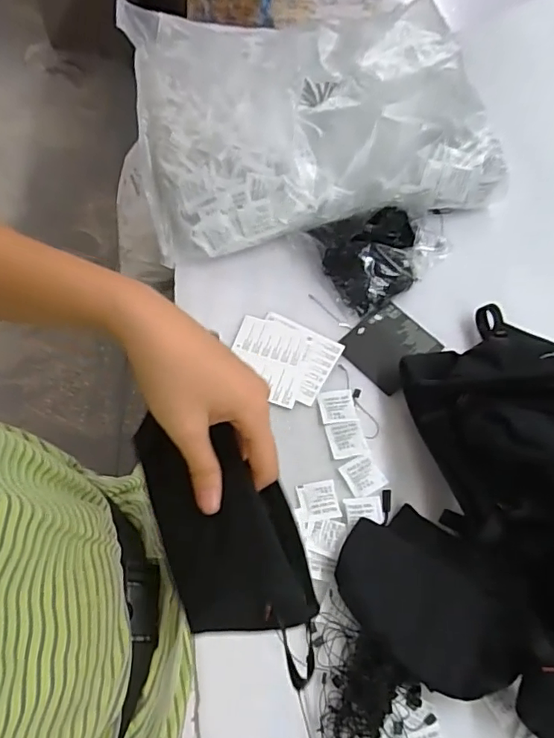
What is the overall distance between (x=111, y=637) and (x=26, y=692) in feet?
0.219

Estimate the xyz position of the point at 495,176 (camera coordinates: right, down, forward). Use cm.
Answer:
(27.4, -23.4, 73.0)

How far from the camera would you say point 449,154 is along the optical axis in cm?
71.5

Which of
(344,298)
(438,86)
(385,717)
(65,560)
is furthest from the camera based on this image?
(438,86)

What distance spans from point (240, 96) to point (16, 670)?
66.7 centimetres

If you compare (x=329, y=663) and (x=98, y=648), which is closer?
(x=98, y=648)

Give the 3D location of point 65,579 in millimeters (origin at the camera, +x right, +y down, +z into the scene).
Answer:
(-113, 114, 271)

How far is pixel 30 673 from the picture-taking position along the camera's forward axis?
0.784 ft

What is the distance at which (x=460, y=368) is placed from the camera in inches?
21.81

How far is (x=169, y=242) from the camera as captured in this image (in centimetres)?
67.2

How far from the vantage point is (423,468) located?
570 mm

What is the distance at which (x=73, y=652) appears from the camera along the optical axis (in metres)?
0.267

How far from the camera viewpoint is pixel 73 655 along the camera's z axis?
266 millimetres

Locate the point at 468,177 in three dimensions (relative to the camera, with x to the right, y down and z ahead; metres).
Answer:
(0.238, -0.230, 0.722)

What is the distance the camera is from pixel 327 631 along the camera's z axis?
1.587 ft

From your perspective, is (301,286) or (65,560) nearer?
(65,560)

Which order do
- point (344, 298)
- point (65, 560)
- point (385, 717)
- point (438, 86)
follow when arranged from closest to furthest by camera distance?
point (65, 560)
point (385, 717)
point (344, 298)
point (438, 86)

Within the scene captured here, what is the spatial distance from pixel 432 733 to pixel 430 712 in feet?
0.058

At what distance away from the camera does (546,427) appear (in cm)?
48.0

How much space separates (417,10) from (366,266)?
47.7cm

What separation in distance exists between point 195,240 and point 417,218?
27.6 centimetres

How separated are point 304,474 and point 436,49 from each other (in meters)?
0.629

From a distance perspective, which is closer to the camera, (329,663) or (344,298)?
(329,663)
